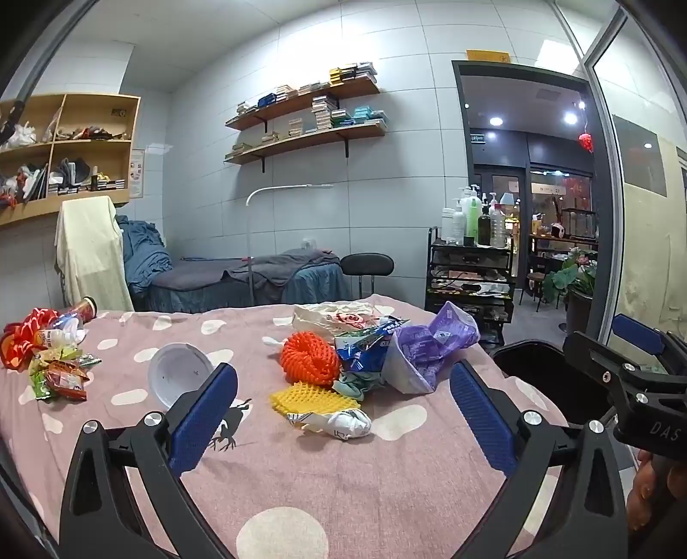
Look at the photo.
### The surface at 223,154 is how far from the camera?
194.8 centimetres

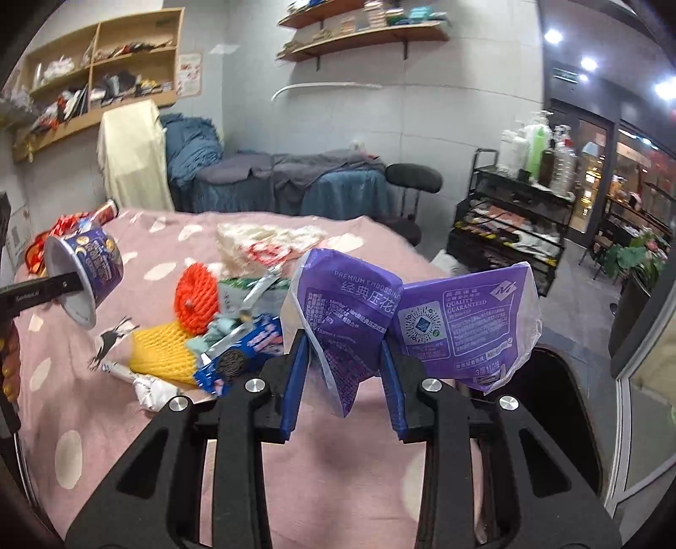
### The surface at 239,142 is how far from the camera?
239.7 centimetres

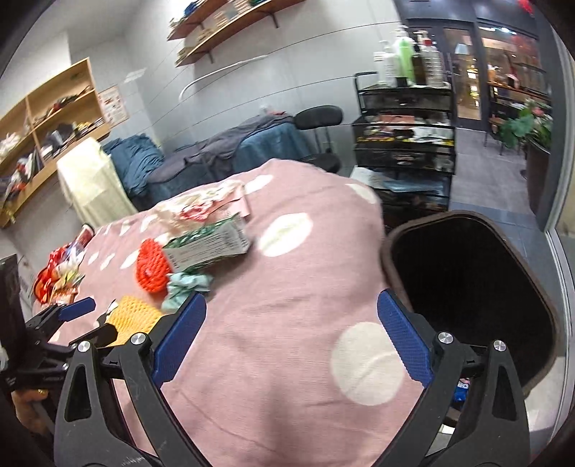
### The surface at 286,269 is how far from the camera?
22.8 centimetres

